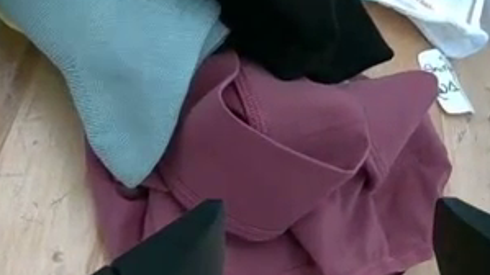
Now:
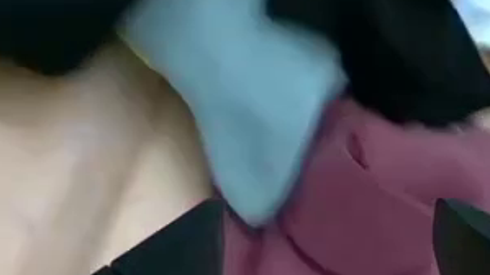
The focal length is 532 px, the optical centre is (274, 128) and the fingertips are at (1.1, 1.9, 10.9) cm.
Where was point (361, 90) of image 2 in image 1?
[242, 44]
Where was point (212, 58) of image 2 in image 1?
[78, 14]
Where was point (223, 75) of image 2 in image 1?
[92, 32]
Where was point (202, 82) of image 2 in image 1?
[69, 40]
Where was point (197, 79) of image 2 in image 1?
[63, 37]
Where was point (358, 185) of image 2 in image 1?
[242, 140]
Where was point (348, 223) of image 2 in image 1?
[231, 176]
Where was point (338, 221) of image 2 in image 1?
[221, 176]
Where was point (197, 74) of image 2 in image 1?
[63, 32]
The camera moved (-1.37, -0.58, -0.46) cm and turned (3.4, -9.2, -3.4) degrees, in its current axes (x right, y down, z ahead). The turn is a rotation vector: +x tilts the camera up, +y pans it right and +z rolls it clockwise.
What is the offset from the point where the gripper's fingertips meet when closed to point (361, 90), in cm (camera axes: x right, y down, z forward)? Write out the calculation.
Same point in image 1: (242, 44)
Lens distortion: small
Corrected for the turn = (242, 44) rotated by (-3.4, 9.2, 3.4) degrees = (332, 77)
Shift in x = 332 - 361 = -29 px
Pixels from centre = 332 - 274 = 58 px
Depth = (focal length · move right - pixels from centre · move ahead) / shift = (532 · (-1.37) - 58 · (-0.46)) / (-29) = (-728.84 - (-26.68)) / (-29) = -702.16 / (-29) = 24.2 cm
Right of the camera = (x - centre x) · depth / focal length = (361 - 274) · 24.2 / 532 = 4.0 cm
Down from the camera = (y - centre y) · depth / focal length = (90 - 128) · 24.2 / 532 = -1.7 cm
Offset = (right, down, depth) - fingertips = (4.0, -1.7, 24.2) - (1.1, 1.9, 10.9) = (2.9, -3.6, 13.3) cm
If I closed now, would that point be between the fingertips? no
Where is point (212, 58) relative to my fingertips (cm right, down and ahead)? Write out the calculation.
Same point in image 1: (78, 14)
Lens distortion: small
Corrected for the turn = (78, 14) rotated by (-3.4, 9.2, 3.4) degrees = (178, 43)
Shift in x = 178 - 212 = -34 px
Pixels from centre = 178 - 274 = -96 px
Depth = (focal length · move right - pixels from centre · move ahead) / shift = (532 · (-1.37) - (-96) · (-0.46)) / (-34) = (-728.84 - 44.16) / (-34) = -773 / (-34) = 22.7 cm
Right of the camera = (x - centre x) · depth / focal length = (212 - 274) · 22.7 / 532 = -2.6 cm
Down from the camera = (y - centre y) · depth / focal length = (58 - 128) · 22.7 / 532 = -3.0 cm
Offset = (right, down, depth) - fingertips = (-2.6, -3.0, 22.7) - (1.1, 1.9, 10.9) = (-3.7, -4.9, 11.8) cm
If I closed now, would that point be between the fingertips? no
